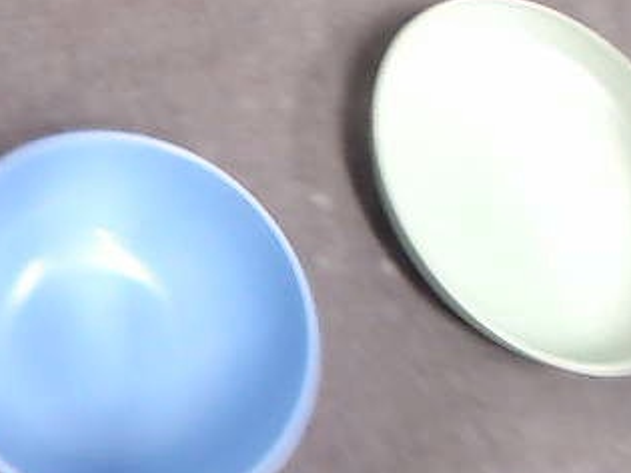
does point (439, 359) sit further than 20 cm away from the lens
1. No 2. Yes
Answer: 2
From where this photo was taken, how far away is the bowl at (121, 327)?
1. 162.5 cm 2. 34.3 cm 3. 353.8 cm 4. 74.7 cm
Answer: 2
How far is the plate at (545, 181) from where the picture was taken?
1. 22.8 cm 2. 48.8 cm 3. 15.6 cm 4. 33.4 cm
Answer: 2
